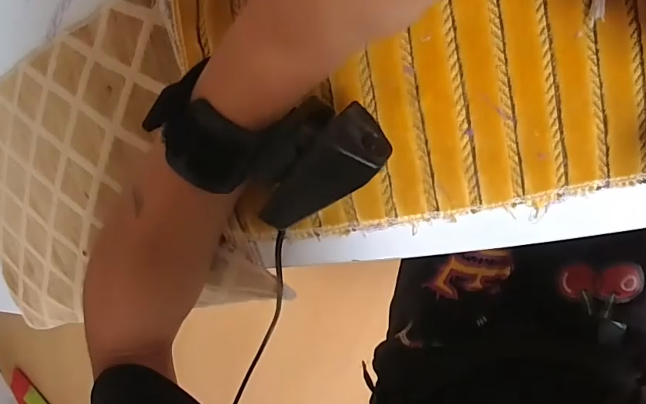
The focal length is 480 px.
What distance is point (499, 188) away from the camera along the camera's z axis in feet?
0.716

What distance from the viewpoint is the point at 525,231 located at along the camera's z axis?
0.223 meters

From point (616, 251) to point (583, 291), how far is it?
2.11 inches

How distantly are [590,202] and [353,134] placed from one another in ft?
0.403

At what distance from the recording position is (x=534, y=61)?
195mm

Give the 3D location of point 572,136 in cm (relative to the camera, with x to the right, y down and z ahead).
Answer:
(11.5, -3.1, 19.8)

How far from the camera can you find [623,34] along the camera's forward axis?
0.573ft

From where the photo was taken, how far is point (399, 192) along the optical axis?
0.237 m

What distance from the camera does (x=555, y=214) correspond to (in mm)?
215

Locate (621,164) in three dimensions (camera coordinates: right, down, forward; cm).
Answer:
(14.1, -1.7, 19.3)

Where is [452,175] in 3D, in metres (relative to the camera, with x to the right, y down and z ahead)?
(0.063, -0.013, 0.224)

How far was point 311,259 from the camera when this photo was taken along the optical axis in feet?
0.897

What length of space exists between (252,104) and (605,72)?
15.7cm

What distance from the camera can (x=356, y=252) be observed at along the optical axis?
260 mm

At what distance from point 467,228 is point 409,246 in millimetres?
33

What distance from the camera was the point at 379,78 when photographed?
8.76 inches
